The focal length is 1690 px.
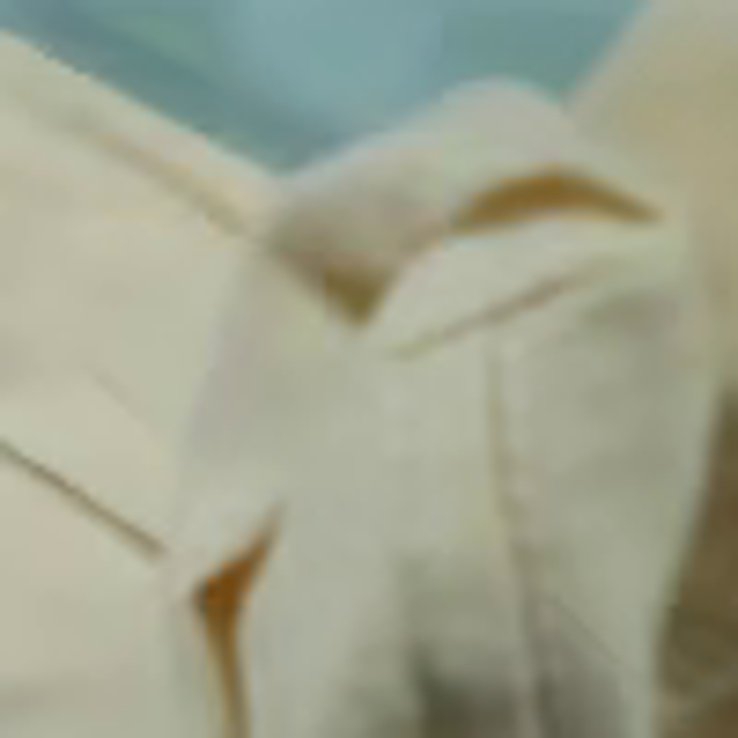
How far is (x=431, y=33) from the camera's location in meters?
0.294

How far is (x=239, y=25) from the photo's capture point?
0.311 metres

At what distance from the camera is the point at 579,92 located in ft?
0.928

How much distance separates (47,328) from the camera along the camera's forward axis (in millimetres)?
322

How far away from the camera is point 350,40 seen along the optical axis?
30.1 cm

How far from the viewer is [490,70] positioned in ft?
0.947

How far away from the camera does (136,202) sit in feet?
1.039

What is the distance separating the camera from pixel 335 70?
30.2 cm

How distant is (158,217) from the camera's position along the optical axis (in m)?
0.315

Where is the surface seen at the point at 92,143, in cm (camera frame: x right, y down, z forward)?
(-5.1, -4.1, 32.1)
